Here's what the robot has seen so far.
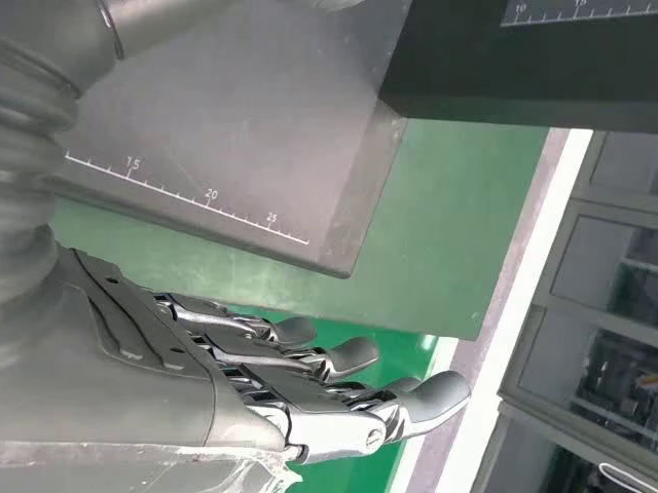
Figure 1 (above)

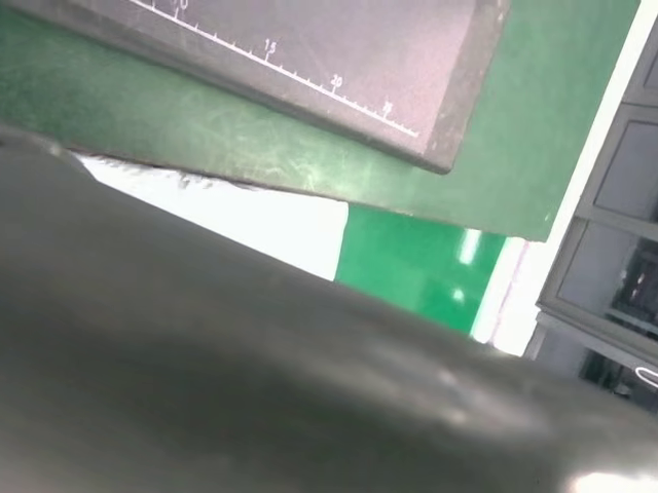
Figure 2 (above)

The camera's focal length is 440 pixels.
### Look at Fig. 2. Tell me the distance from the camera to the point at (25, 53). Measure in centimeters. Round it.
approximately 22cm

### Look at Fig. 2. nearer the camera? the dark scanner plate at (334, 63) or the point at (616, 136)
the dark scanner plate at (334, 63)

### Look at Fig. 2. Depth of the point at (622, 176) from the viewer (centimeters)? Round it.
approximately 258cm

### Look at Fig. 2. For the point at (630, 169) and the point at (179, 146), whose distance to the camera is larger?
the point at (630, 169)

